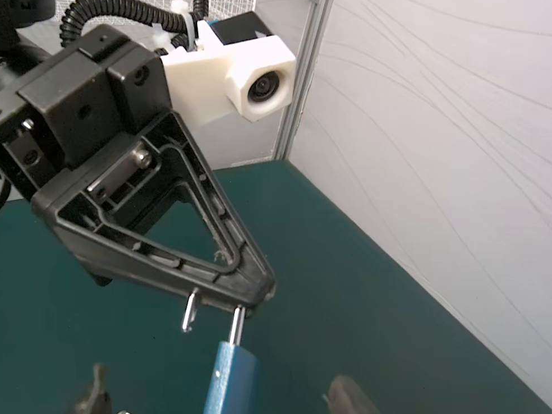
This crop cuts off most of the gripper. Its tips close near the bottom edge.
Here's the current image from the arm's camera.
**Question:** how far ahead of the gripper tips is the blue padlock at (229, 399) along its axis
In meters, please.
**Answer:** 0.015 m forward.

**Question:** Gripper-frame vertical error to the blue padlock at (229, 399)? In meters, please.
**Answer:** 0.021 m down.

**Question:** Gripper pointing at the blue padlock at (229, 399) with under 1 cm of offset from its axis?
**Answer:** No

